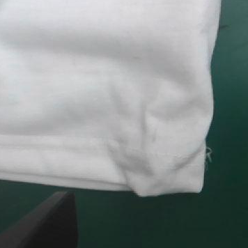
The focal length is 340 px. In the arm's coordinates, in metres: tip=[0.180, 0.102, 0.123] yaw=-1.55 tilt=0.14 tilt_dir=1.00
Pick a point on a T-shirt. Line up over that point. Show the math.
T-shirt: at (81, 78)
Where the gripper would land: (178, 164)
Error right in the picture ≈ -0.046 m
Error up in the picture ≈ 0.041 m
Picture right, in the arm's axes = (cos(yaw), sin(yaw)) = (cos(-1.55), sin(-1.55)) = (0.021, -1.000)
Picture up, in the arm's axes = (-sin(yaw), cos(yaw)) = (1.000, 0.021)
Move = error right × picture right + error up × picture up = -0.046 × (0.021, -1.000) + 0.041 × (1.000, 0.021) = (0.040, 0.047) m
New position = tip + move = (0.180, 0.102) + (0.040, 0.047) = (0.220, 0.149) m
Distance to move = √(0.040² + 0.047²) = 0.062 m
Lined up to begin with (within 0.02 m)? 0.062 ≥ 0.02, so no
